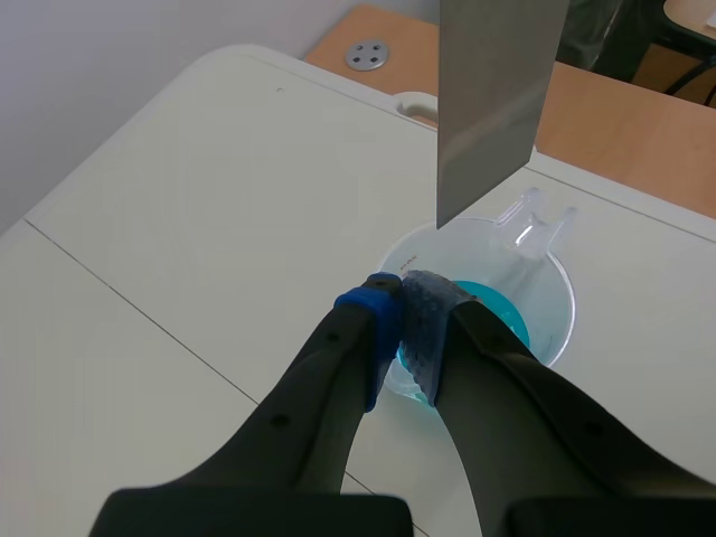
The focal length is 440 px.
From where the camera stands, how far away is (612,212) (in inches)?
12.16

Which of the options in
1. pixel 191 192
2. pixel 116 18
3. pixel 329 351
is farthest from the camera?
pixel 116 18

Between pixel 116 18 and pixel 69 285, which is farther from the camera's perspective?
pixel 116 18

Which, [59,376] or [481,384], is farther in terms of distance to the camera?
[59,376]

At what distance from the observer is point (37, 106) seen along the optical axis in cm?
47.9

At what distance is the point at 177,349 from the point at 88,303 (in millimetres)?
90

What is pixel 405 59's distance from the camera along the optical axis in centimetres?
79.1

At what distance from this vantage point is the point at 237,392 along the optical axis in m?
0.29

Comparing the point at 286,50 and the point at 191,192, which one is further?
the point at 286,50

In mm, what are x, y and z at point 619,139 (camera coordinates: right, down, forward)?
(362, -194, 611)

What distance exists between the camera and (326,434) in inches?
2.87

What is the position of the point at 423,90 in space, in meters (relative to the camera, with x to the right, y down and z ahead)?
(0.106, -0.322, 0.752)

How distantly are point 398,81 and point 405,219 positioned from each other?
536 millimetres

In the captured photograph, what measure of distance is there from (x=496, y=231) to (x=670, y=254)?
14.6 cm

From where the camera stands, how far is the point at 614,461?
60 mm

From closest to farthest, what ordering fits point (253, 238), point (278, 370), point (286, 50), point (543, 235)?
point (543, 235) → point (278, 370) → point (253, 238) → point (286, 50)

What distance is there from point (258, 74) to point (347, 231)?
0.21m

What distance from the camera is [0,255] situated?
1.212 feet

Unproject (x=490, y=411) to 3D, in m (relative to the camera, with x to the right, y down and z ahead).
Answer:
(0.025, 0.026, 0.086)

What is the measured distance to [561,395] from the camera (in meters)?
0.07

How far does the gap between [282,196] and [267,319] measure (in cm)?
10.7

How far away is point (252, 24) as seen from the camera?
658mm

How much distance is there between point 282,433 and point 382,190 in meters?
0.29
